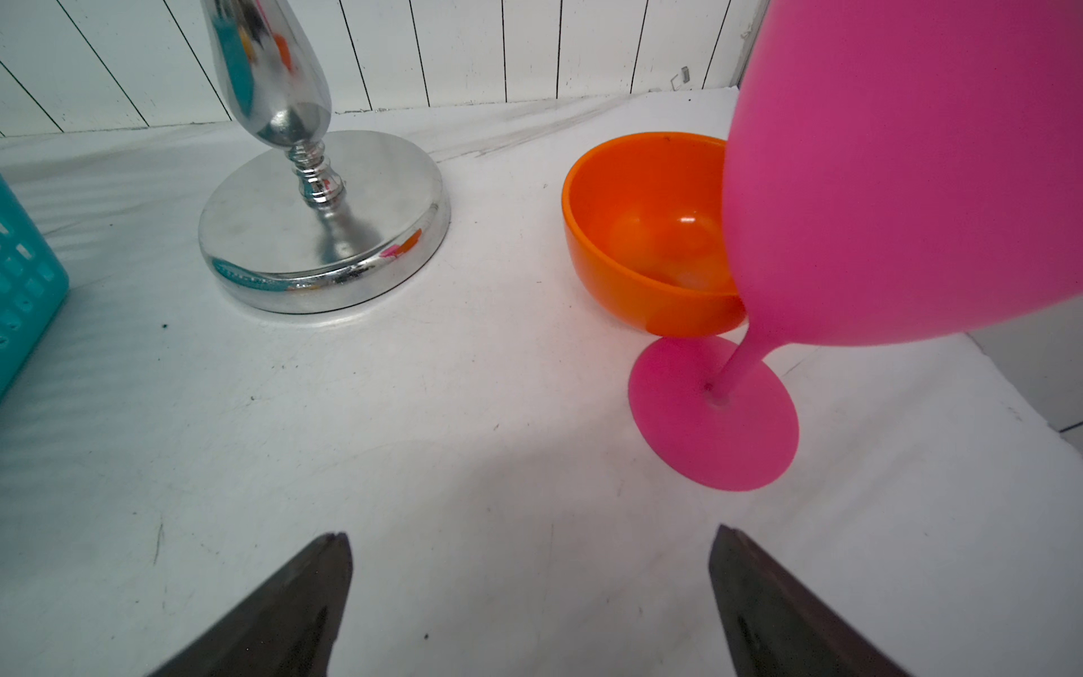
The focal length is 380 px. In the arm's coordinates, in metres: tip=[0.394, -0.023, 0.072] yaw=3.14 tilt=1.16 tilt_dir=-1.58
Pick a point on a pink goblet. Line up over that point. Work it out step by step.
Pink goblet: pixel (908, 175)
Going straight down, the gripper lands at: (528, 593)
Error right in the picture ~ 0.063 m
Error up in the picture ~ 0.039 m
Picture right, in the arm's axes = (cos(yaw), sin(yaw)) = (cos(3.14), sin(3.14)) = (-1.000, 0.002)
Picture up, in the arm's axes = (-sin(yaw), cos(yaw)) = (-0.002, -1.000)
Move = error right * picture right + error up * picture up = 0.063 * (-1.000, 0.002) + 0.039 * (-0.002, -1.000) = (-0.063, -0.039) m
Target = tip + move = (0.394, -0.023) + (-0.063, -0.039) = (0.331, -0.062) m
Length of the move = sqrt((-0.063)**2 + (-0.039)**2) = 0.074 m
Lined up before moving (within 0.02 m)? 0.074 >= 0.02, so no
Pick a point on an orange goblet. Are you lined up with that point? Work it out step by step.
Orange goblet: pixel (633, 246)
Going straight down, the gripper lands at: (528, 593)
Error right in the picture ~ 0.059 m
Error up in the picture ~ 0.156 m
Picture right, in the arm's axes = (cos(yaw), sin(yaw)) = (cos(3.14), sin(3.14)) = (-1.000, 0.002)
Picture up, in the arm's axes = (-sin(yaw), cos(yaw)) = (-0.002, -1.000)
Move = error right * picture right + error up * picture up = 0.059 * (-1.000, 0.002) + 0.156 * (-0.002, -1.000) = (-0.059, -0.156) m
Target = tip + move = (0.394, -0.023) + (-0.059, -0.156) = (0.335, -0.179) m
Length of the move = sqrt((-0.059)**2 + (-0.156)**2) = 0.167 m
Lined up (within 0.02 m)? 0.167 >= 0.02, so no
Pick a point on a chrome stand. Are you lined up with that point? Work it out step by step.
Chrome stand: pixel (328, 234)
Going straight down, the gripper lands at: (528, 593)
Error right in the picture ~ -0.115 m
Error up in the picture ~ 0.156 m
Picture right, in the arm's axes = (cos(yaw), sin(yaw)) = (cos(3.14), sin(3.14)) = (-1.000, 0.002)
Picture up, in the arm's axes = (-sin(yaw), cos(yaw)) = (-0.002, -1.000)
Move = error right * picture right + error up * picture up = -0.115 * (-1.000, 0.002) + 0.156 * (-0.002, -1.000) = (0.115, -0.156) m
Target = tip + move = (0.394, -0.023) + (0.115, -0.156) = (0.509, -0.179) m
Length of the move = sqrt(0.115**2 + (-0.156)**2) = 0.194 m
Lined up (within 0.02 m)? 0.194 >= 0.02, so no
